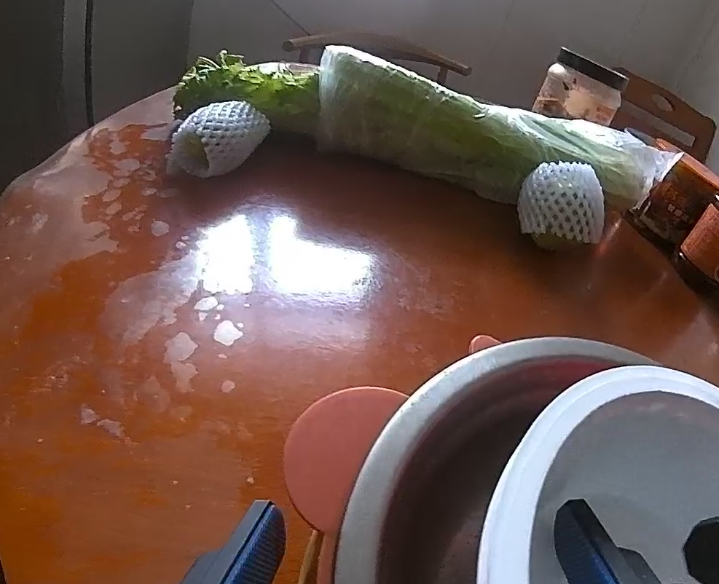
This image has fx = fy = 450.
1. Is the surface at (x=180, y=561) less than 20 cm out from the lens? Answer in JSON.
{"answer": true}
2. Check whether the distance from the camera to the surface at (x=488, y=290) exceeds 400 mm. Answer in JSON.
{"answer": false}
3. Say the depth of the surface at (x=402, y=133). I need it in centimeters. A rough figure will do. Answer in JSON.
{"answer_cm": 32}
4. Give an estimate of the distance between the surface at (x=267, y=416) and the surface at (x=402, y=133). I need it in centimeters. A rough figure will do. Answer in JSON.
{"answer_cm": 23}
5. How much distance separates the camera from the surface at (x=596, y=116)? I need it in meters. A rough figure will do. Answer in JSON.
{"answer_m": 0.45}
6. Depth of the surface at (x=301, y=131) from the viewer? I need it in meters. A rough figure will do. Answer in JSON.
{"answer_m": 0.33}
